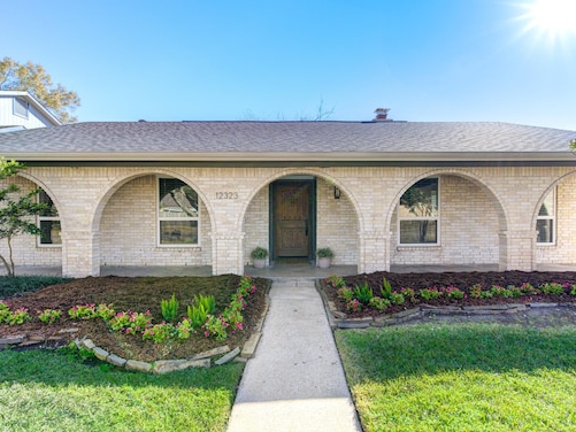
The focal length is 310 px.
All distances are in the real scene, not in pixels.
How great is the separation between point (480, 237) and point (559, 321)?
441cm

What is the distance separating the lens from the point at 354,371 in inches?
136

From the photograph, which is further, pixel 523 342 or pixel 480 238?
pixel 480 238

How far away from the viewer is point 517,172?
23.9 feet

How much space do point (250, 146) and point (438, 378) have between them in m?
5.72

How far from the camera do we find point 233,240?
7.24 meters

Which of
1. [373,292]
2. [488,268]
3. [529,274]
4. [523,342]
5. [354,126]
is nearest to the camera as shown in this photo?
[523,342]

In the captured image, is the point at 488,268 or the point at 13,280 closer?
the point at 13,280

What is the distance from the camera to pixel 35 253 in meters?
8.64

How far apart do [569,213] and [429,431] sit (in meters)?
9.26

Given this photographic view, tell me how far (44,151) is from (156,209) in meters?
2.77

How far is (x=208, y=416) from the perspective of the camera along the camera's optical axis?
273 centimetres

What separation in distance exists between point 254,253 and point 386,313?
4433 millimetres

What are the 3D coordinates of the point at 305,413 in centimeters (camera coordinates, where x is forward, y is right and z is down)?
(287, 16, 181)

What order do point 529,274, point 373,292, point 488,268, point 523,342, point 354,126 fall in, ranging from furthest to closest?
point 354,126, point 488,268, point 529,274, point 373,292, point 523,342

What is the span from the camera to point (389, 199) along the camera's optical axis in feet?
23.8

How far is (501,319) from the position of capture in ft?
15.7

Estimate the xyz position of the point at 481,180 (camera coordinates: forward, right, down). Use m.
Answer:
(7.29, 4.51, -0.81)

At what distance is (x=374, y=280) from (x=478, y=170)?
370 cm

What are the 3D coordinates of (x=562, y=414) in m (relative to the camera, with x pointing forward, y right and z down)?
(2.68, 2.36, 1.71)

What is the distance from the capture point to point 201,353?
147 inches
